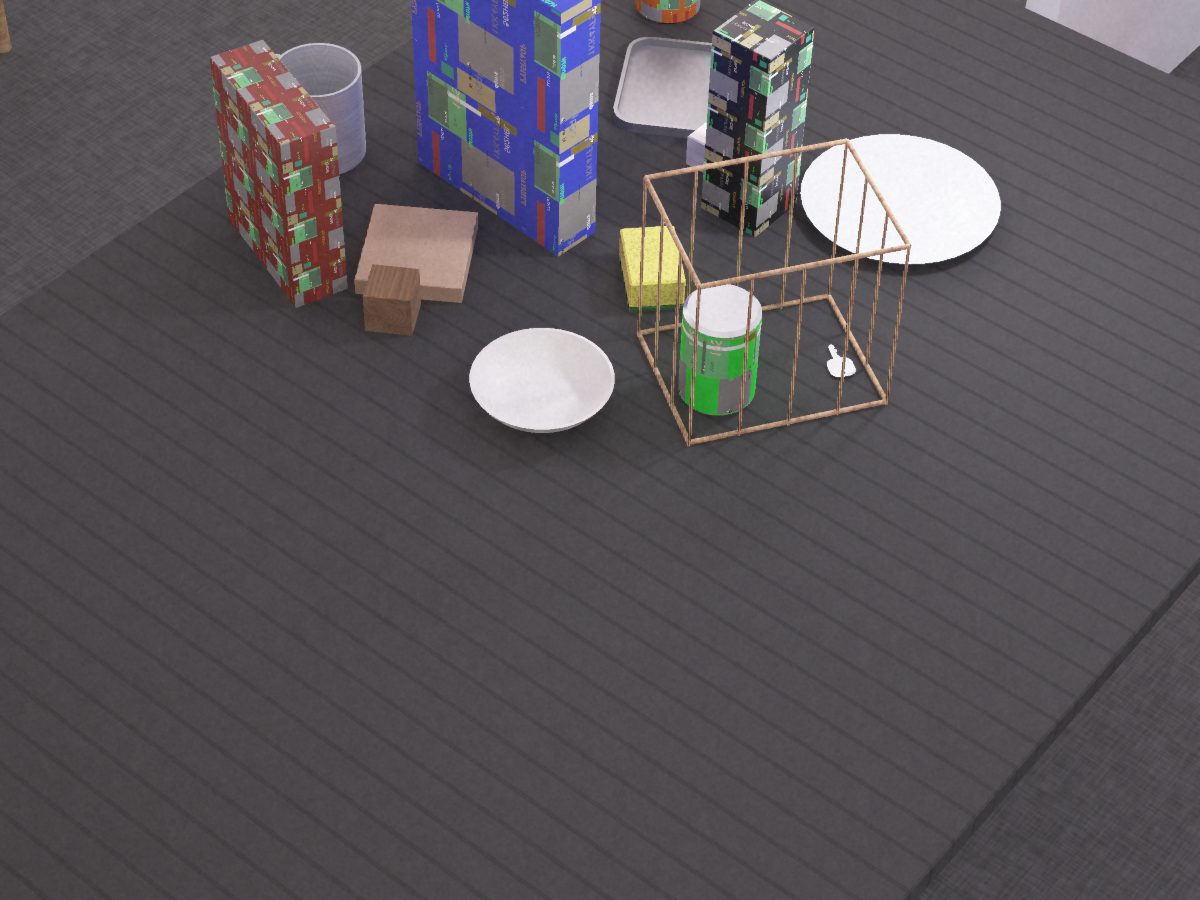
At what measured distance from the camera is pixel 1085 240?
2508 mm

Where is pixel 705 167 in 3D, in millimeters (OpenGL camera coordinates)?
(98, 263, -2261)

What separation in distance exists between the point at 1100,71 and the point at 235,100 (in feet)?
3.235

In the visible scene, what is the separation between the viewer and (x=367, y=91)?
8.714 ft

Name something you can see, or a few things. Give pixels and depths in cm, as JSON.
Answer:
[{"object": "block", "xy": [392, 299], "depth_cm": 235.7}, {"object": "bowl", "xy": [542, 379], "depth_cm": 234.5}]

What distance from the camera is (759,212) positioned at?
8.137 feet

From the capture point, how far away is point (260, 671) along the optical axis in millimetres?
2095

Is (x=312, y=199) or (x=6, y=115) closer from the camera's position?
(x=312, y=199)

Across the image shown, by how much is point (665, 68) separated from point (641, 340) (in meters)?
0.441

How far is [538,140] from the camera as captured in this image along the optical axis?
94.13 inches

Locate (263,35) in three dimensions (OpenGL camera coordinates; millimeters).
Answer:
(-558, 687, -4023)

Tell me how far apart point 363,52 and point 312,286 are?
1.669 m

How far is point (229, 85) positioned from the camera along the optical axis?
2.333 meters

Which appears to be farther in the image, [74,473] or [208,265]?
[208,265]

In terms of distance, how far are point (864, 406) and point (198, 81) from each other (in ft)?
6.319

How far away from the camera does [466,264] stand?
2.434 metres

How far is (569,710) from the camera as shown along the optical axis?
6.798 ft
